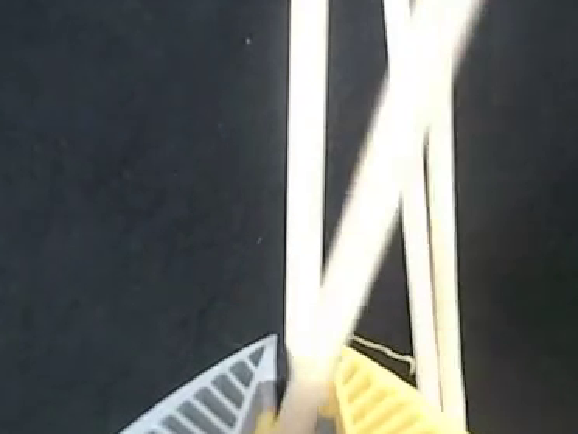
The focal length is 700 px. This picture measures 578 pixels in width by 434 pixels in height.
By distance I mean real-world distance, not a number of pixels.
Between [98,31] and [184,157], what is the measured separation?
0.03m

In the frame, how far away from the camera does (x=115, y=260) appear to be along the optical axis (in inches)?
6.91

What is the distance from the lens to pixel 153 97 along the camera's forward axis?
17.0 centimetres

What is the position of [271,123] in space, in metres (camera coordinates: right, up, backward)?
(-0.004, 0.022, -0.171)

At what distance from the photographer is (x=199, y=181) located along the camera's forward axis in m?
0.17

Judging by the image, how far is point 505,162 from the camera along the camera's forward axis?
17.1 cm

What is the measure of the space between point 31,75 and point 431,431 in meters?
0.12

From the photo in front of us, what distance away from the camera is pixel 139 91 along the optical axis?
16.9 cm

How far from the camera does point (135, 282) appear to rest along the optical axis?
0.18 metres

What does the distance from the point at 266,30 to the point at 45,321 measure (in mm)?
89

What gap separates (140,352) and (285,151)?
0.06 m

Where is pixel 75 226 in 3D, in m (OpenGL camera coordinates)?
(-0.052, -0.002, -0.174)

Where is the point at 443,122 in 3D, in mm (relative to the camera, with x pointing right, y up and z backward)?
(37, 23, -170)

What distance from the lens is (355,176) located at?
0.558ft

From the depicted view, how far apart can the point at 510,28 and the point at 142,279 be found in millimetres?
107

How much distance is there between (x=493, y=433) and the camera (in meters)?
0.18

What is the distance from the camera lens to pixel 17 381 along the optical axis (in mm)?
180

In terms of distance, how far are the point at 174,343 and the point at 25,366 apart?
1.47 inches
